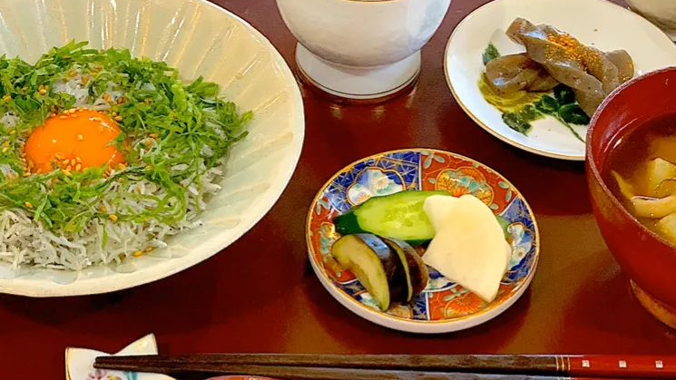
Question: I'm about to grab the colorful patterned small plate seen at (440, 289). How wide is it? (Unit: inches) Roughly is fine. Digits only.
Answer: 4

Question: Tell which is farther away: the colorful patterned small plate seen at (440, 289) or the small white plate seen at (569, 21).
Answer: small white plate

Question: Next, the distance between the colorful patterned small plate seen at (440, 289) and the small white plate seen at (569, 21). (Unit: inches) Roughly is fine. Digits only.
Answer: 7

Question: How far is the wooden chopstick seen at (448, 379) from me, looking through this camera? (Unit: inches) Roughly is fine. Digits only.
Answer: 21

